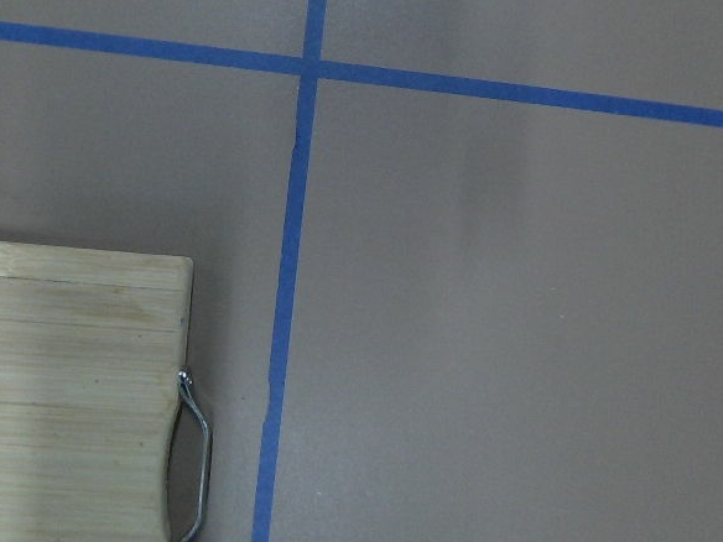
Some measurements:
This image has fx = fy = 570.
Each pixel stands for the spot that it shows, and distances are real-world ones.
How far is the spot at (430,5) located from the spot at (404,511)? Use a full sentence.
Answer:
The spot at (430,5) and the spot at (404,511) are 30.3 cm apart.
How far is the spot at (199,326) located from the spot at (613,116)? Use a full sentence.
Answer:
The spot at (199,326) and the spot at (613,116) are 27.9 cm apart.
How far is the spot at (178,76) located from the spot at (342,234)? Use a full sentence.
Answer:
The spot at (178,76) and the spot at (342,234) are 13.1 cm apart.
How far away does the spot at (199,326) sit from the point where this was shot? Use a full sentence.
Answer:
The spot at (199,326) is at a depth of 33.2 cm.
